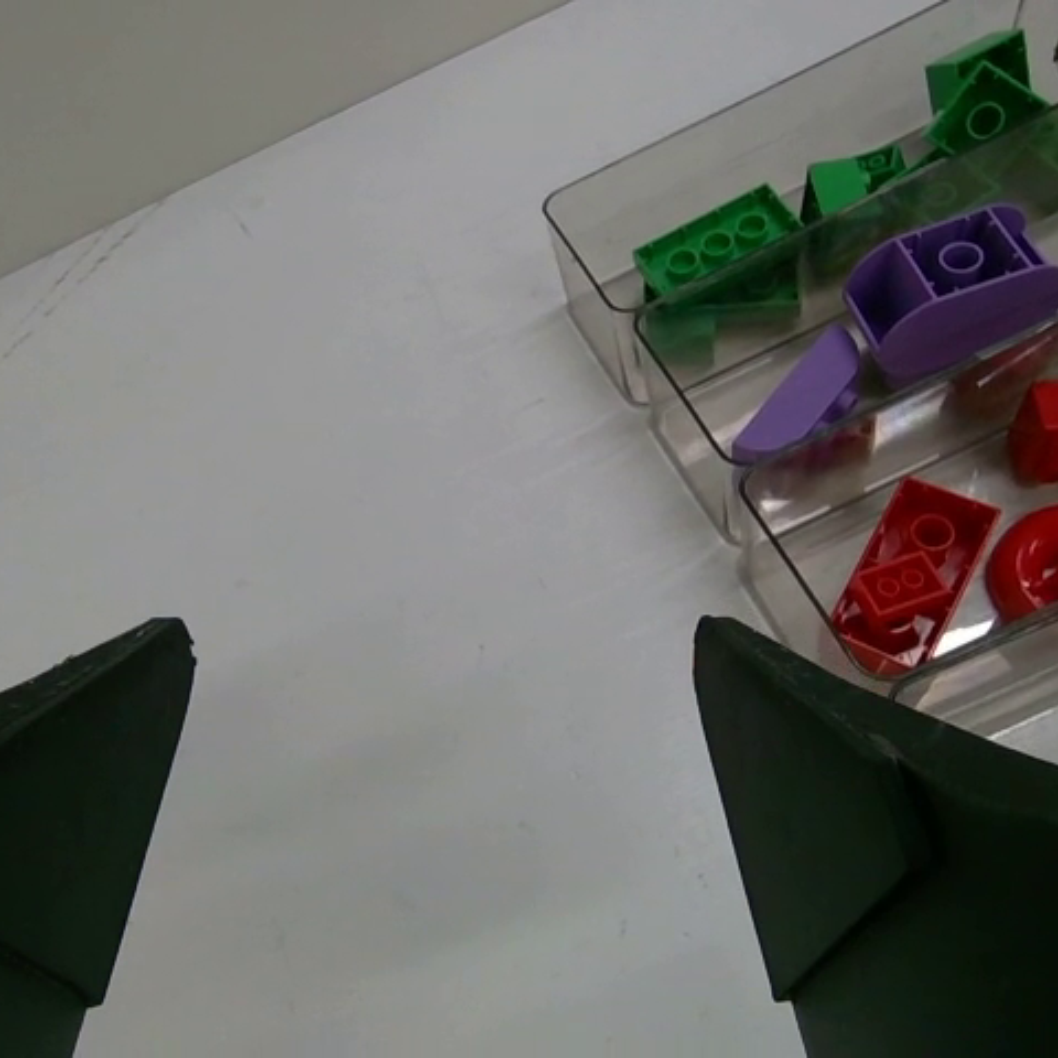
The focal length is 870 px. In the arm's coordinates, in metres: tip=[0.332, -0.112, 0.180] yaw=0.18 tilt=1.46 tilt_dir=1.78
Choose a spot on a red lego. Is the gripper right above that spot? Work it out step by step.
Red lego: at (920, 556)
Going straight down, the gripper lands at: (591, 851)
Offset right in the image ≈ 0.117 m
Offset up in the image ≈ 0.074 m
Image right, in the arm's axes = (cos(yaw), sin(yaw)) = (cos(0.18), sin(0.18)) = (0.984, 0.179)
Image up, in the arm's axes = (-sin(yaw), cos(yaw)) = (-0.179, 0.984)
Move = offset right × image right + offset up × image up = 0.117 × (0.984, 0.179) + 0.074 × (-0.179, 0.984) = (0.102, 0.094) m
New position = tip + move = (0.332, -0.112) + (0.102, 0.094) = (0.434, -0.018) m
Distance to move = √(0.102² + 0.094²) = 0.139 m
Lined up (within 0.02 m)? 0.139 ≥ 0.02, so no
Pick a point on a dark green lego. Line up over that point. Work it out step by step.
Dark green lego: at (999, 49)
Going straight down, the gripper lands at: (591, 851)
Offset right in the image ≈ 0.205 m
Offset up in the image ≈ 0.293 m
Image right, in the arm's axes = (cos(yaw), sin(yaw)) = (cos(0.18), sin(0.18)) = (0.984, 0.179)
Image up, in the arm's axes = (-sin(yaw), cos(yaw)) = (-0.179, 0.984)
Move = offset right × image right + offset up × image up = 0.205 × (0.984, 0.179) + 0.293 × (-0.179, 0.984) = (0.149, 0.325) m
New position = tip + move = (0.332, -0.112) + (0.149, 0.325) = (0.481, 0.213) m
Distance to move = √(0.149² + 0.325²) = 0.358 m
Lined up before the move (within 0.02 m)? 0.358 ≥ 0.02, so no
